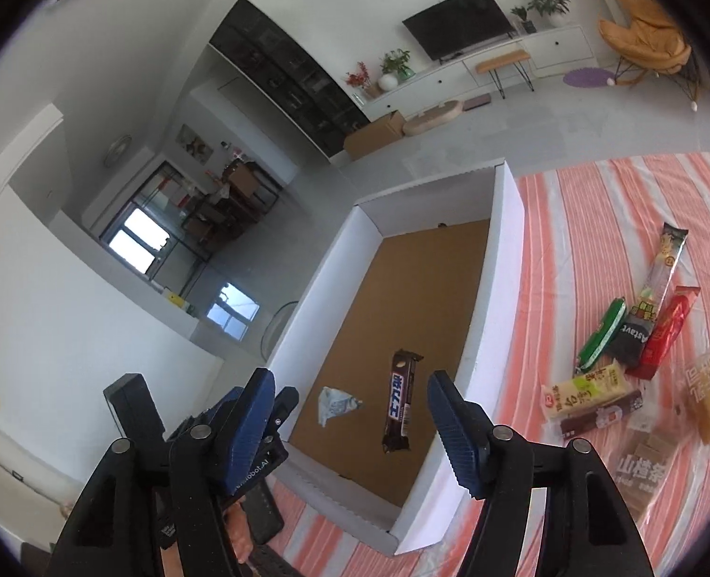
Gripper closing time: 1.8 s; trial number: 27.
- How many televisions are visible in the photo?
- One television
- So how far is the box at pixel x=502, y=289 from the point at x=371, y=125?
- ~2.64 m
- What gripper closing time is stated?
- The stated gripper closing time is 1.8 s.
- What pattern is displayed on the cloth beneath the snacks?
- Pink and white stripes
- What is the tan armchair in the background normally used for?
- Sitting
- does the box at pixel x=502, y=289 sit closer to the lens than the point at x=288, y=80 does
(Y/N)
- Y
